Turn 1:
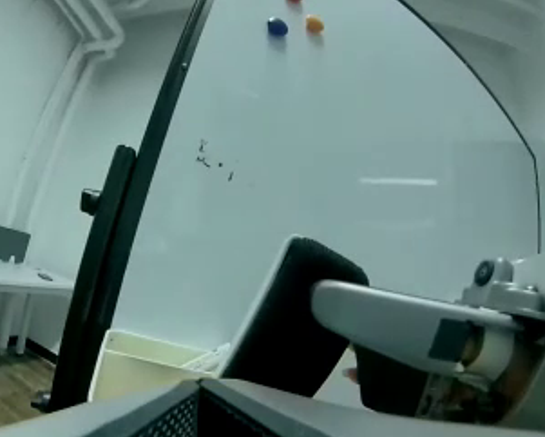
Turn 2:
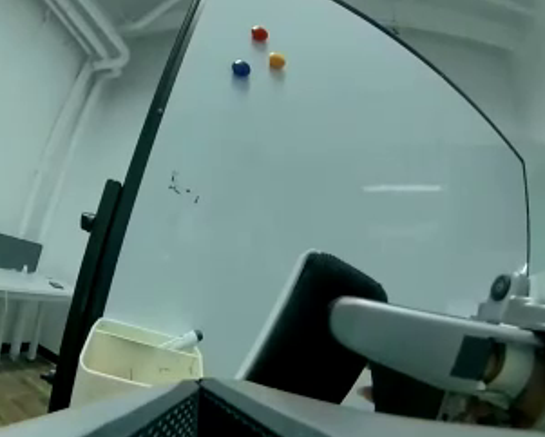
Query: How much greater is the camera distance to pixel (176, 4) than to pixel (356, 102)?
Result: approximately 156 cm
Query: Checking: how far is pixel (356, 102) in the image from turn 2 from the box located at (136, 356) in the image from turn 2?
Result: approximately 53 cm
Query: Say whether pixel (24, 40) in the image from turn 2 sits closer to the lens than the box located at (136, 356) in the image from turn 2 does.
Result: no
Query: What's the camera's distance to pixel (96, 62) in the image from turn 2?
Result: approximately 202 cm
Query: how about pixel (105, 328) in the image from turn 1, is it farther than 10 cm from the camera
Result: yes
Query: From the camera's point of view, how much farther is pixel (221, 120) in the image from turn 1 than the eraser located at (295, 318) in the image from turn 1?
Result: approximately 14 cm
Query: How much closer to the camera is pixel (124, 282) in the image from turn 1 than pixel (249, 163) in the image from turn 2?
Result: 17 cm
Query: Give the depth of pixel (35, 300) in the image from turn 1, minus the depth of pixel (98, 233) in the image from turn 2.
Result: 135 cm
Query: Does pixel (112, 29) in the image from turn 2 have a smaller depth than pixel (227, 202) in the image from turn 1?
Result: no
